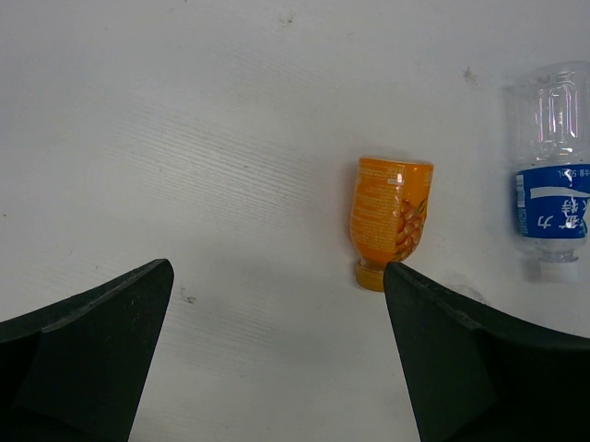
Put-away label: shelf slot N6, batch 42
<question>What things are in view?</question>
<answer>Two bottles and two dark gripper fingers</answer>
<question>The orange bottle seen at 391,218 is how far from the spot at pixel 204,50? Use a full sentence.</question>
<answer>The actual distance between the spot at pixel 204,50 and the orange bottle seen at 391,218 is close to 21.9cm.</answer>
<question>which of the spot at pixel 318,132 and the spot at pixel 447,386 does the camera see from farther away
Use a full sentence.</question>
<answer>Looking at the spot at pixel 318,132 and the spot at pixel 447,386, the one further back is the spot at pixel 318,132.</answer>
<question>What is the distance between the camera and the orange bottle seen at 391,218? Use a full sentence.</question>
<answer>Along the camera's viewing axis, the orange bottle seen at 391,218 is 28.7cm out.</answer>
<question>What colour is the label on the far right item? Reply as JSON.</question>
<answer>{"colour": "blue"}</answer>
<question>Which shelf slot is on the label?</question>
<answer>Slot N6</answer>
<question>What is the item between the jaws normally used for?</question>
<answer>It is normally used for holding a drink.</answer>
